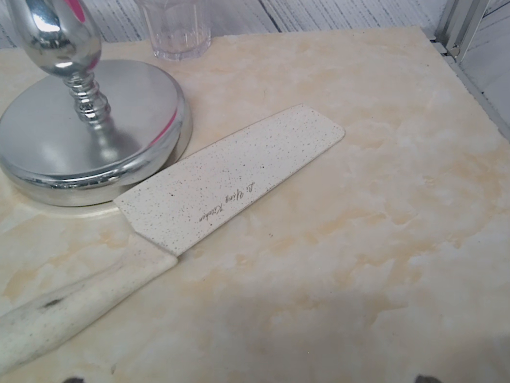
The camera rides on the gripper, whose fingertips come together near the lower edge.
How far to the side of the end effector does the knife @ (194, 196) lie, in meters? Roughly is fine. 0.04 meters left
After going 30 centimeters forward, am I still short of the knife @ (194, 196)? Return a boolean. false
